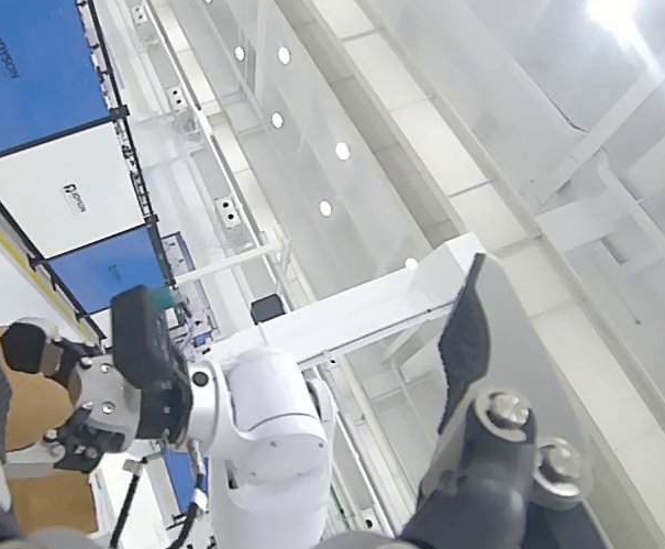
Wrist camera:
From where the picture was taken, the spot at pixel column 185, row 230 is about 7.62 metres away.
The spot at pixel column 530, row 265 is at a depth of 6.20 metres.
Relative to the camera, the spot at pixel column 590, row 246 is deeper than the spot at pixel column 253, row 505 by 5.57 metres.
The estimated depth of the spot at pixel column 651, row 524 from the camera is 5.55 metres.
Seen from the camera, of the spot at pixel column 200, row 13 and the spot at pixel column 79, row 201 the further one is the spot at pixel column 200, row 13.
